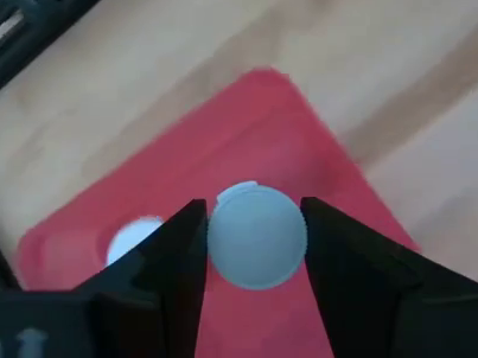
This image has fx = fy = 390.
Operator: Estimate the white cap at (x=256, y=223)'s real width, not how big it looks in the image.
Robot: Probably around 2.5 cm.
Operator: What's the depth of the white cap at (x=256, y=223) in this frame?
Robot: I'd say 9.4 cm.
